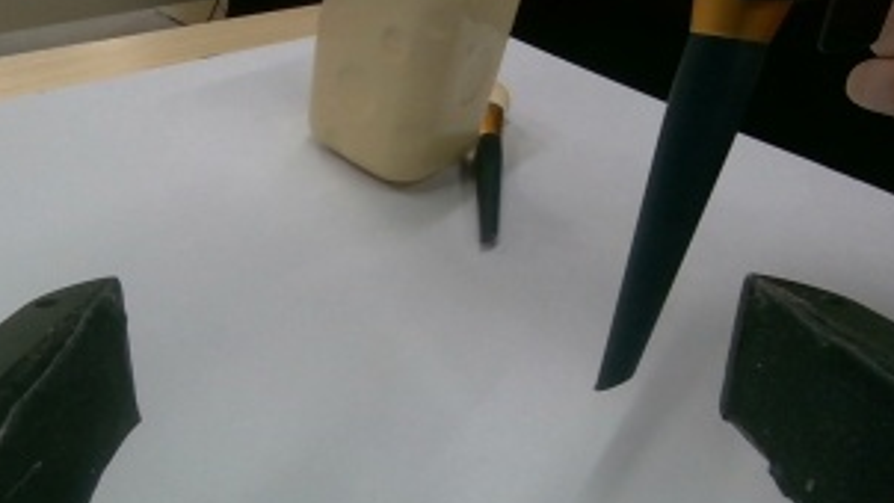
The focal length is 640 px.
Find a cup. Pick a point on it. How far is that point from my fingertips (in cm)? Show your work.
Where the fingertips would meet: at (416, 303), depth ~ 11.4 cm
Cup: at (418, 4), depth ~ 28.8 cm
Ahead = object depth - fingertip depth = 28.8 - 11.4 = 17.4 cm
Right of the fingertips ~ 1.6 cm
Down from the fingertips ~ -12.3 cm
Straight-line distance = sqrt(ahead**2 + right**2 + down**2) = sqrt(17.4**2 + 1.6**2 + (-12.3)**2) = 21.4 cm
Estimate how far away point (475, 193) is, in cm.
35.9
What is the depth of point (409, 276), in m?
0.294
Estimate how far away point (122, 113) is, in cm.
36.4
